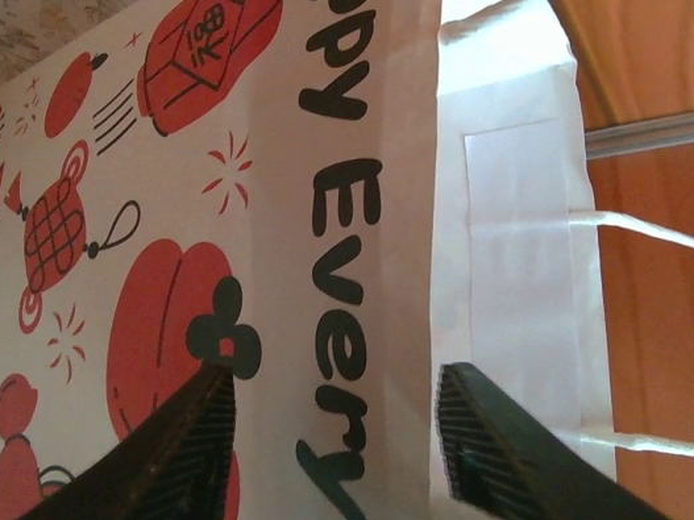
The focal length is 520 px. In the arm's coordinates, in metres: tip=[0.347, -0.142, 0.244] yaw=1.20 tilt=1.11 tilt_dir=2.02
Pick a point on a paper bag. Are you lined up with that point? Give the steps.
Paper bag: pixel (256, 178)
Going straight down, the gripper lands at: (168, 375)
Gap right in the picture: about -0.003 m
Gap up in the picture: about 0.044 m
Picture right, in the arm's axes = (cos(yaw), sin(yaw)) = (cos(1.20), sin(1.20)) = (0.362, 0.932)
Picture up, in the arm's axes = (-sin(yaw), cos(yaw)) = (-0.932, 0.362)
Move = gap right * picture right + gap up * picture up = -0.003 * (0.362, 0.932) + 0.044 * (-0.932, 0.362) = (-0.042, 0.013) m
Goal = tip + move = (0.347, -0.142) + (-0.042, 0.013) = (0.305, -0.129) m
Distance to move = sqrt((-0.042)^2 + 0.013^2) = 0.044 m
Lined up (within 0.02 m)? 0.044 >= 0.02, so no
